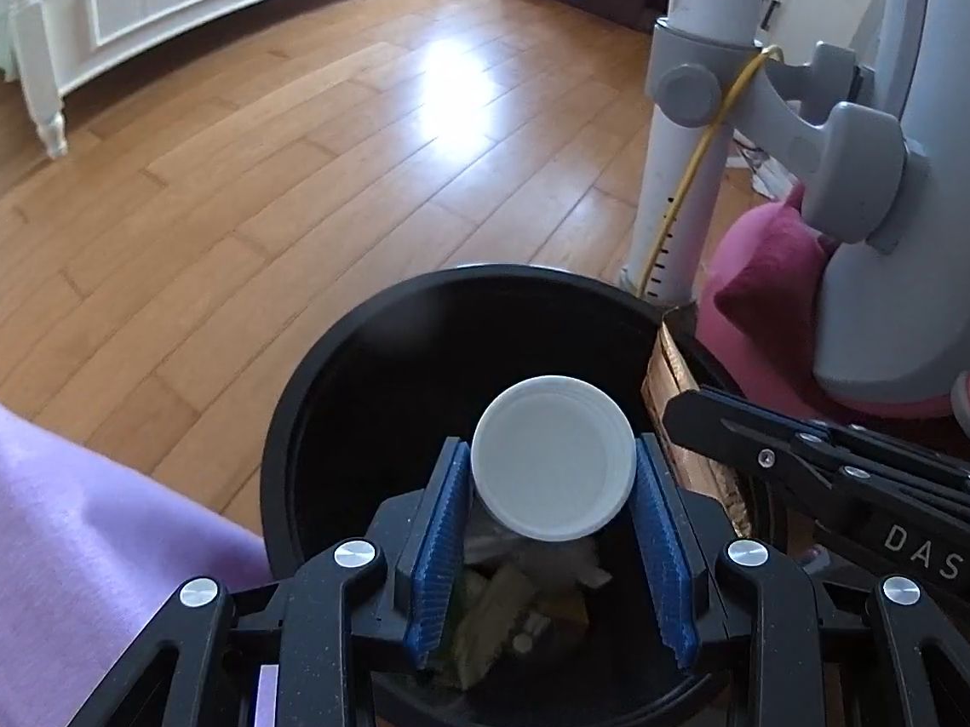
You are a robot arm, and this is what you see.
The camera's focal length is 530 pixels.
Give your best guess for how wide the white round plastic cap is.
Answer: To grasp the white round plastic cap, the gripper must open about 3.5 centimeters.
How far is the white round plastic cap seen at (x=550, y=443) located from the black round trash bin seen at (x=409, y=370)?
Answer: A straight line from the white round plastic cap seen at (x=550, y=443) to the black round trash bin seen at (x=409, y=370) would be 23.0 centimeters long.
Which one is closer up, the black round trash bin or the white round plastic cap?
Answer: When the black round trash bin and the white round plastic cap are compared by distance to the camera, the closer is the white round plastic cap.
